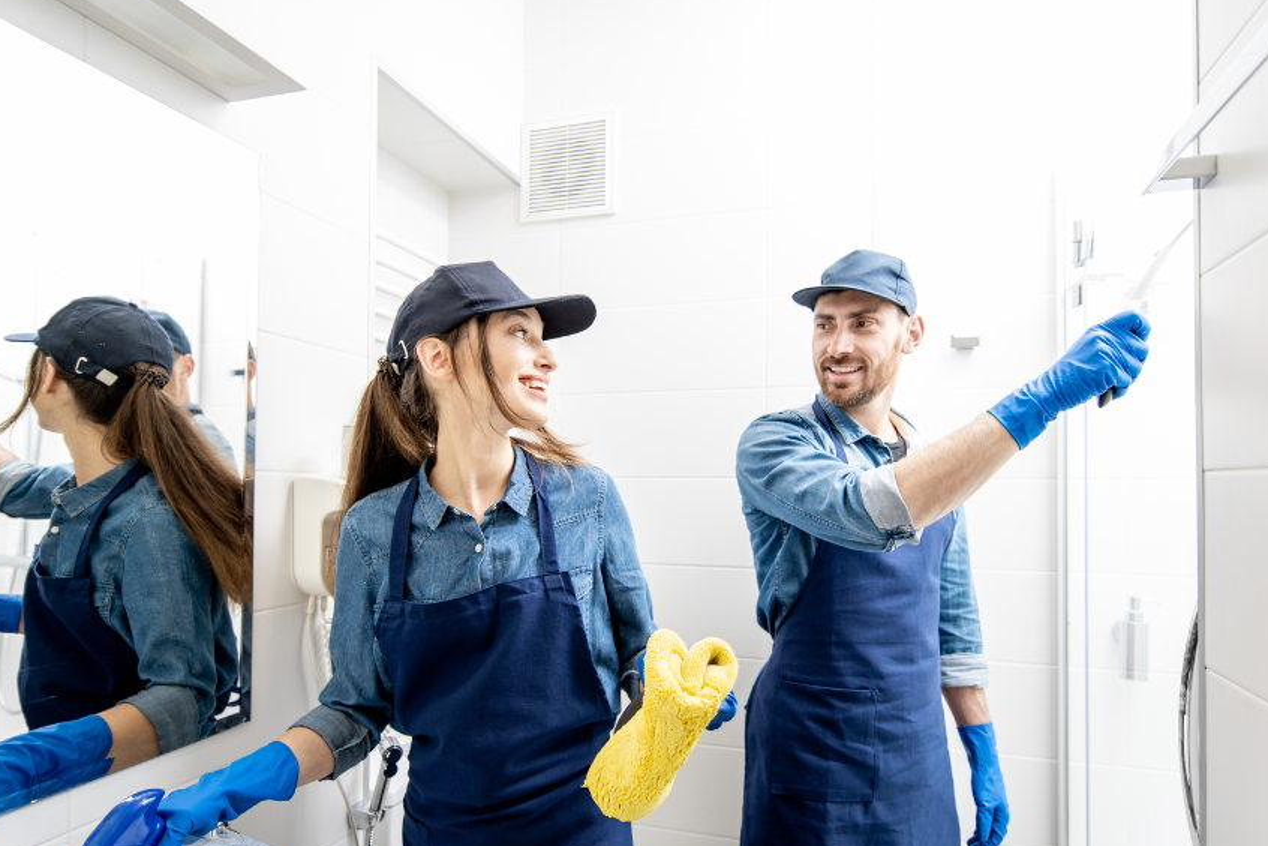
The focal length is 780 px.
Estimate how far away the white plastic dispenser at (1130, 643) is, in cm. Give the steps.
Opposite edges: (1130, 597), (1131, 679)
Actual size ≈ 11.4 cm
Size in pixels = √((1131 − 1130)² + (679 − 597)²) = 82 px
Distance from the camera = focal length × actual size / size in pixels = 780 × 11.4 / 82 = 108.4 cm
